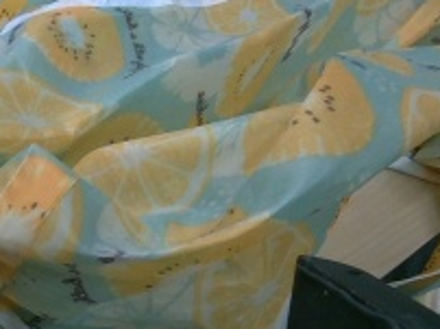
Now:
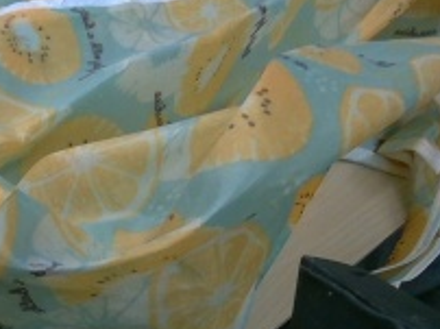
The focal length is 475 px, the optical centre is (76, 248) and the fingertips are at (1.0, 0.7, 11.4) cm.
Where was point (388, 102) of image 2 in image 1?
out of view
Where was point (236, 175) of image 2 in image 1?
[303, 170]
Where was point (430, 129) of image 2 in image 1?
out of view
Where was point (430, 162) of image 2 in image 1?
out of view
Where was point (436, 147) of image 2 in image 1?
out of view
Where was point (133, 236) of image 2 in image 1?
[187, 229]
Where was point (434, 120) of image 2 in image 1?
out of view
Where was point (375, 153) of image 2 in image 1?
[411, 160]
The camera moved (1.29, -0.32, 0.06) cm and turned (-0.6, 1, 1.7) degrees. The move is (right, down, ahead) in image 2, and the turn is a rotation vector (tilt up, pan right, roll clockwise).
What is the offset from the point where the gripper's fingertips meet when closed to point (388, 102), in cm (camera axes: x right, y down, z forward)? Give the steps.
Match in image 1: out of view, so can't triangulate
Depth by eye: about 14.0 cm
Right of the camera = (x - centre x) * depth / focal length = (388 - 76) * 14.0 / 475 = 9.2 cm
Down from the camera = (y - centre y) * depth / focal length = (102 - 248) * 14.0 / 475 = -4.3 cm
Offset = (right, down, depth) - fingertips = (9.2, -4.3, 14.0) - (1.0, 0.7, 11.4) = (8.2, -5.0, 2.6) cm
Would the fingertips close on that exact spot? no
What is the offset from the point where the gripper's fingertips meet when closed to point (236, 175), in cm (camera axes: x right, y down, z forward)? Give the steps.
Match in image 1: (303, 170)
Lens distortion: small
Without the rotation = (303, 170) rotated by (0.6, -1, -1.7) degrees = (291, 159)
Disparity in x = 291 - 236 = 55 px
Pixels from centre = 291 - 76 = 215 px
Depth = (focal length * move right - pixels from centre * move ahead) / disparity = (475 * 1.29 - 215 * 0.06) / 55 = (612.75 - 12.9) / 55 = 599.85 / 55 = 10.9 cm
Right of the camera = (x - centre x) * depth / focal length = (236 - 76) * 10.9 / 475 = 3.7 cm
Down from the camera = (y - centre y) * depth / focal length = (175 - 248) * 10.9 / 475 = -1.7 cm
Offset = (right, down, depth) - fingertips = (3.7, -1.7, 10.9) - (1.0, 0.7, 11.4) = (2.7, -2.4, -0.5) cm
Would the fingertips close on that exact spot? no
